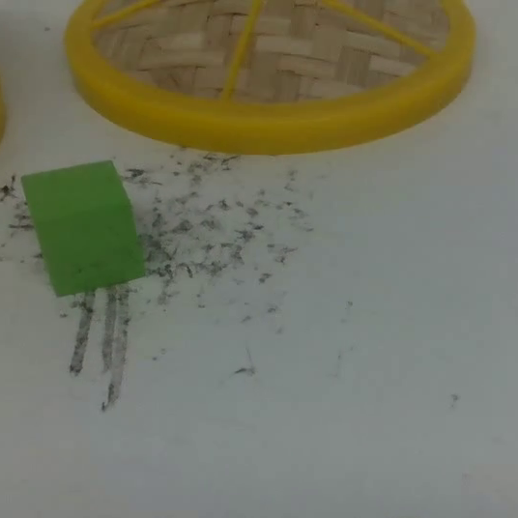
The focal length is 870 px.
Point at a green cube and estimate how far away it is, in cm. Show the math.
Pixel: (78, 204)
Edge pixels: (69, 167), (100, 287)
Size in the image = √((100 - 69)² + (287 - 167)²) = 124 px
Real size ≈ 4.7 cm
Distance from the camera = focal length · real size / size in the image = 870 · 4.7 / 124 = 33.0 cm
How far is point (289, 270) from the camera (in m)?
0.35
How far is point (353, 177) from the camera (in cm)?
39.7
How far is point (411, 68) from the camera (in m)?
0.44
